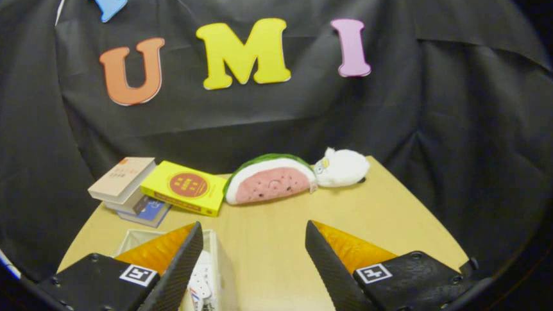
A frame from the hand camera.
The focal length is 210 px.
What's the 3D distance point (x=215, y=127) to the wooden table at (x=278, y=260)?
Approximately 58.7cm.
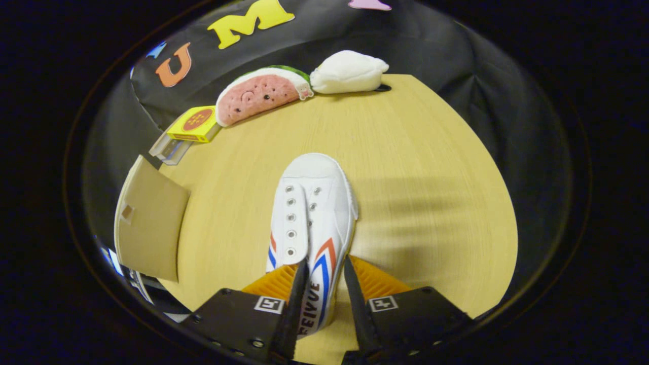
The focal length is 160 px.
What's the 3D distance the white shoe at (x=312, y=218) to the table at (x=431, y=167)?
Approximately 17.5cm.
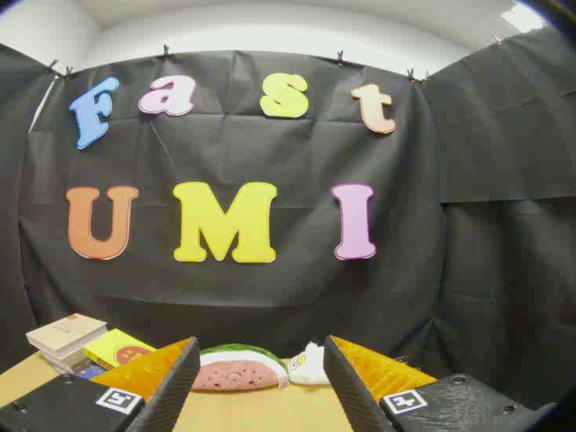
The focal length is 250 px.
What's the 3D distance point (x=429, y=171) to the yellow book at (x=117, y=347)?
Approximately 137.4cm.
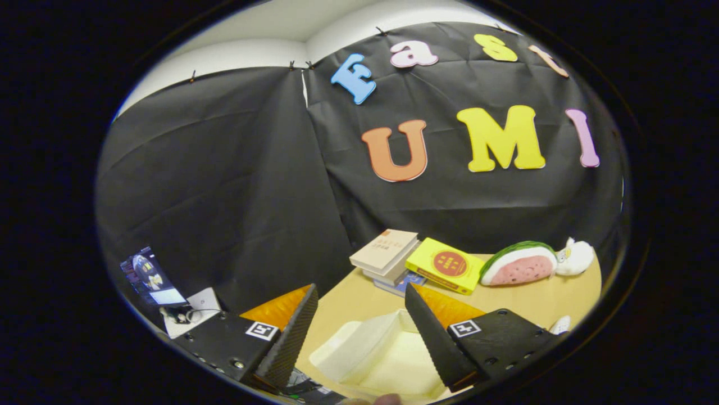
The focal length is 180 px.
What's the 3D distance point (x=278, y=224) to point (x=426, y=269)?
Approximately 73.9cm.
